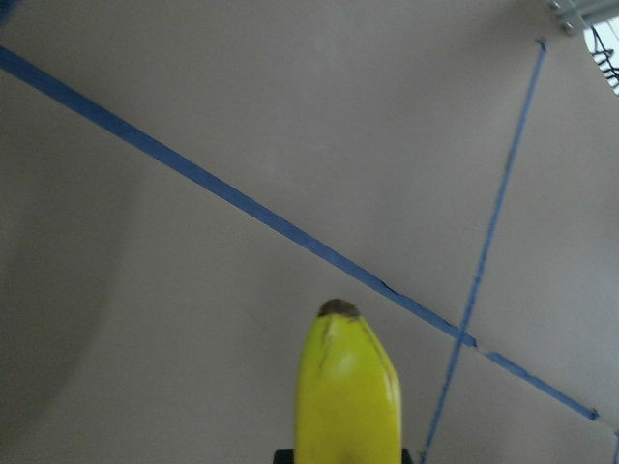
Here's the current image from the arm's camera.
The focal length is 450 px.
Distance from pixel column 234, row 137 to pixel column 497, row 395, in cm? 36.8 cm.
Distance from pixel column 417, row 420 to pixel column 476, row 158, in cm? 24.5 cm.
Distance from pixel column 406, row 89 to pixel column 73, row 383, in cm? 31.7 cm.
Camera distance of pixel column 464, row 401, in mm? 425 mm.
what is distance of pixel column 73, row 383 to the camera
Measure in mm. 238 mm.
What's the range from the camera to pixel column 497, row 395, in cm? 45.5 cm.
